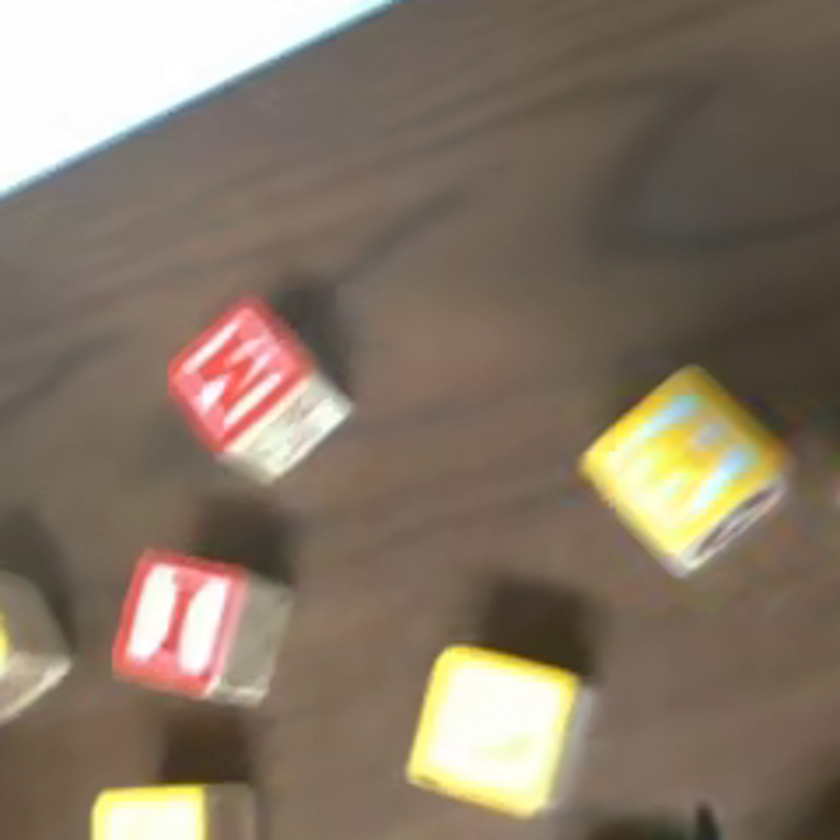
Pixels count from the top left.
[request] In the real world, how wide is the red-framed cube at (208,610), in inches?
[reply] Best guess: 1.5 inches.
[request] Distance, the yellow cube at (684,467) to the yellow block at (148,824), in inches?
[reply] 5.9 inches or so.
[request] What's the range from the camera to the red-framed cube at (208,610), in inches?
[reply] 10.9 inches from the camera.
